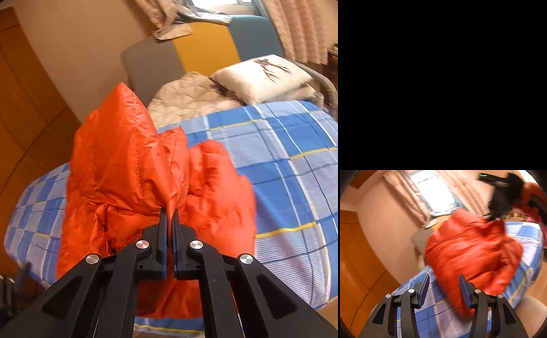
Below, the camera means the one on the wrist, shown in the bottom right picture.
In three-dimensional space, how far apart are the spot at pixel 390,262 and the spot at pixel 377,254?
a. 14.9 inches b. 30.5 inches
a

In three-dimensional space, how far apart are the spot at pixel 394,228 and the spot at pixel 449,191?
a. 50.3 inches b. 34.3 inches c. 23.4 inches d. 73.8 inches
a

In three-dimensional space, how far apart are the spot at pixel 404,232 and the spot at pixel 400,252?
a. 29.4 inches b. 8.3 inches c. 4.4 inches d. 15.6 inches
d

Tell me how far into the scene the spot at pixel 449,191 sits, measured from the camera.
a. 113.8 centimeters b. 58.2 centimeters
a

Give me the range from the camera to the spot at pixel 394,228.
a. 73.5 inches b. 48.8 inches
b

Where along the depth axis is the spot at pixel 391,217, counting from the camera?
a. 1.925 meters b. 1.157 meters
b

